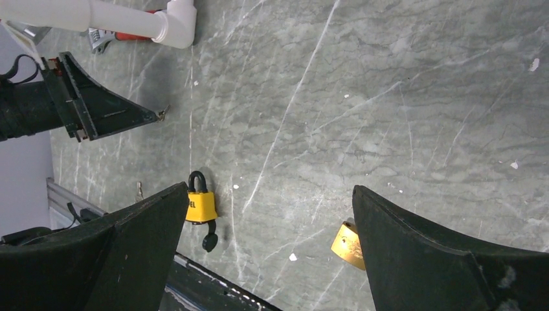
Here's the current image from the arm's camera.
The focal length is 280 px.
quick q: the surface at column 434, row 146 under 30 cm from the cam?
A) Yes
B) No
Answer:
A) Yes
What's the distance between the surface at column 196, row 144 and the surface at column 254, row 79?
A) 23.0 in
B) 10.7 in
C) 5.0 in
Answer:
C) 5.0 in
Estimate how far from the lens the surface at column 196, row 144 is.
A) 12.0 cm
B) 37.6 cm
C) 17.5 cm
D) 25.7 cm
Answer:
B) 37.6 cm
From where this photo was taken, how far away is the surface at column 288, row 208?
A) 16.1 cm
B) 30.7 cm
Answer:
B) 30.7 cm
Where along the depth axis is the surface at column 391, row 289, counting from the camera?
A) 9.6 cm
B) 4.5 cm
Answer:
A) 9.6 cm
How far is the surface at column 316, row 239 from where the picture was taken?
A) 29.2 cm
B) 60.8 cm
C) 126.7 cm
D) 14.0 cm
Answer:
A) 29.2 cm
